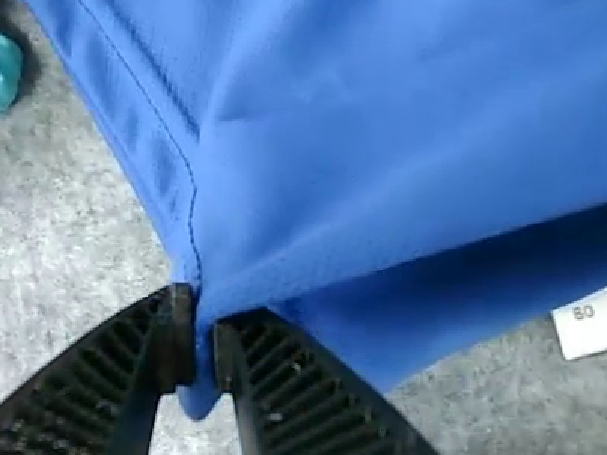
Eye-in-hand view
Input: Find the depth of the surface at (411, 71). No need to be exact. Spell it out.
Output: fifteen centimetres
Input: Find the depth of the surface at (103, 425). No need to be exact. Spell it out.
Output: nine centimetres
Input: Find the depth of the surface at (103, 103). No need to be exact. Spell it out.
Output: sixteen centimetres
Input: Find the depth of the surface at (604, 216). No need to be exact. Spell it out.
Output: fifteen centimetres
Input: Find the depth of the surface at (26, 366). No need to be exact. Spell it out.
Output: eighteen centimetres
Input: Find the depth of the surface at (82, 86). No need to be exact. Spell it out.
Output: sixteen centimetres
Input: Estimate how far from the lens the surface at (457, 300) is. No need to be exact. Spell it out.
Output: fifteen centimetres
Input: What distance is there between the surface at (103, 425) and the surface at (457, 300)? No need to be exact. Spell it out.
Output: eight centimetres
